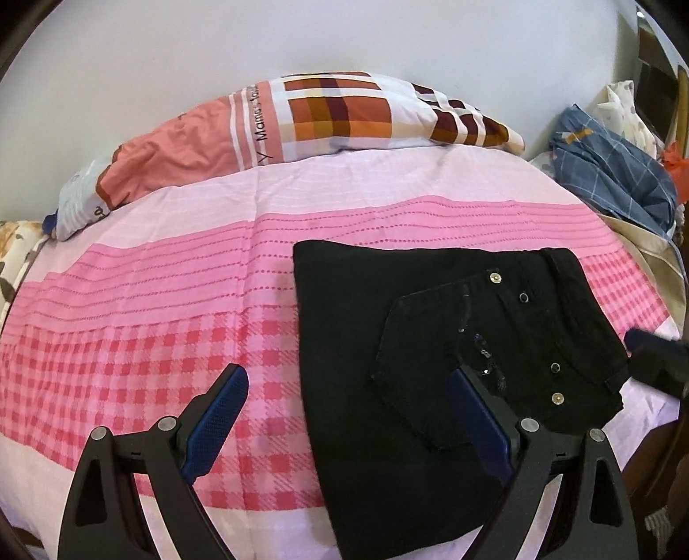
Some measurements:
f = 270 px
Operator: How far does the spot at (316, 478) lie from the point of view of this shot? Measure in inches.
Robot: around 5.5 inches
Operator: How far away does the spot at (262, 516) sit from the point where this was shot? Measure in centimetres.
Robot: around 11.8 centimetres
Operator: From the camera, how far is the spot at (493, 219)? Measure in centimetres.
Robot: around 32.1 centimetres
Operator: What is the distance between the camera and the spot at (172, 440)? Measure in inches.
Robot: around 2.3 inches
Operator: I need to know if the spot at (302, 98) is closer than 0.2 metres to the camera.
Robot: no
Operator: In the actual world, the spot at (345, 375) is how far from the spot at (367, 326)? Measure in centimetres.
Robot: around 3.5 centimetres
